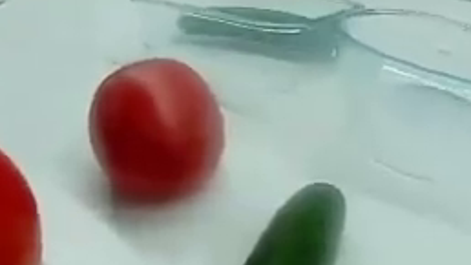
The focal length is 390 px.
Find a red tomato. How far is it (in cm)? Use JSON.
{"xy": [154, 125], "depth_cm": 15.8}
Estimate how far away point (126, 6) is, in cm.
56.9
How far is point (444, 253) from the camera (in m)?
0.156
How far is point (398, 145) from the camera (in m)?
0.238
